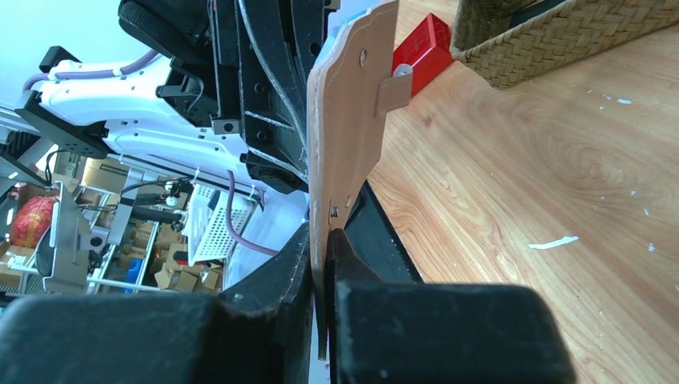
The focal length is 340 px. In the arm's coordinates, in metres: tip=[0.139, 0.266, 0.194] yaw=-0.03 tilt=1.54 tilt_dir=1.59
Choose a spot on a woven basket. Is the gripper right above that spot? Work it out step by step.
Woven basket: pixel (510, 54)
Where the gripper would land: (551, 305)
Gap right in the image ≈ 0.060 m, ignoring height (the point only appears left of the landing spot because of the viewpoint)
Gap up in the image ≈ 0.176 m
Image right, in the arm's axes = (cos(yaw), sin(yaw)) = (cos(-0.03), sin(-0.03)) = (1.000, -0.030)
Image up, in the arm's axes = (-sin(yaw), cos(yaw)) = (0.030, 1.000)
Move = gap right * image right + gap up * image up = 0.060 * (1.000, -0.030) + 0.176 * (0.030, 1.000) = (0.065, 0.174) m
Target = tip + move = (0.139, 0.266) + (0.065, 0.174) = (0.204, 0.440) m
Distance to move = sqrt(0.065^2 + 0.174^2) = 0.186 m
Lined up (within 0.02 m)? 0.186 >= 0.02, so no
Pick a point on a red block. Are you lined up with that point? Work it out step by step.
Red block: pixel (425, 63)
Where the gripper would land: (551, 305)
Gap right in the image ≈ -0.027 m
Gap up in the image ≈ 0.286 m
Image right, in the arm's axes = (cos(yaw), sin(yaw)) = (cos(-0.03), sin(-0.03)) = (1.000, -0.030)
Image up, in the arm's axes = (-sin(yaw), cos(yaw)) = (0.030, 1.000)
Move = gap right * image right + gap up * image up = -0.027 * (1.000, -0.030) + 0.286 * (0.030, 1.000) = (-0.018, 0.287) m
Target = tip + move = (0.139, 0.266) + (-0.018, 0.287) = (0.121, 0.553) m
Distance to move = sqrt((-0.018)^2 + 0.287^2) = 0.288 m
Lined up (within 0.02 m)? 0.288 >= 0.02, so no
